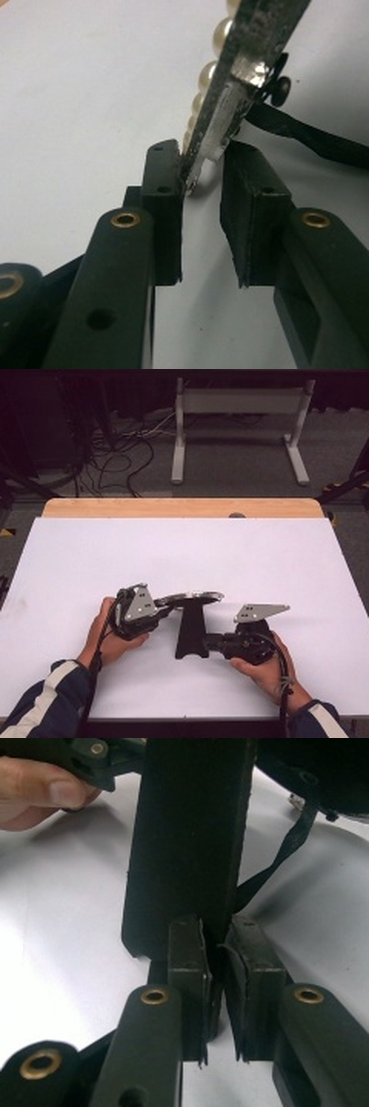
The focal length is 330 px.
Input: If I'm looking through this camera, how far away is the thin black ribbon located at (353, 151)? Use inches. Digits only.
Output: 5.8
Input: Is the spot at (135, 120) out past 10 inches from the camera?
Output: no
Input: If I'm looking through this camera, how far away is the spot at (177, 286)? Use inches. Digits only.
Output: 5.0
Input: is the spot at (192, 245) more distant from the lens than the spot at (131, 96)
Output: no
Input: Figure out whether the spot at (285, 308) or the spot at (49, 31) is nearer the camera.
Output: spot at (285, 308)
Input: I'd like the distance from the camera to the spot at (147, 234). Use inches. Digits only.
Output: 2.8
